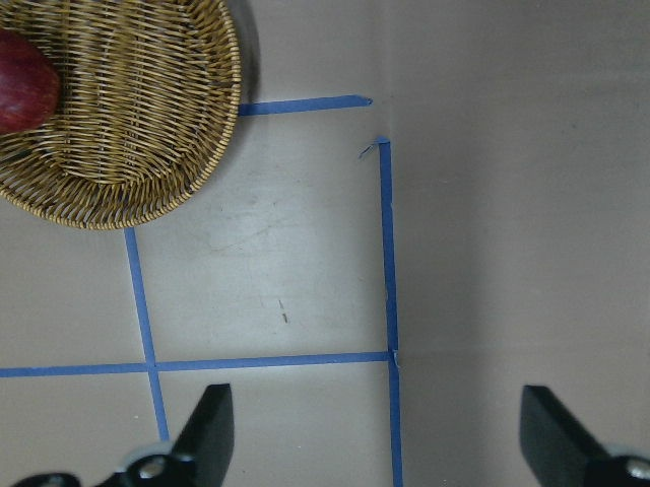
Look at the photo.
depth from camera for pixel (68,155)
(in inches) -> ~16.0 in
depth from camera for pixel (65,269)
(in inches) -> ~17.2 in
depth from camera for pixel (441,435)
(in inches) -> ~18.2 in
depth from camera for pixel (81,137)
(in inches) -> ~15.9 in
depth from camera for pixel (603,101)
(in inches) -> ~15.2 in
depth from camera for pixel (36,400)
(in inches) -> ~18.5 in
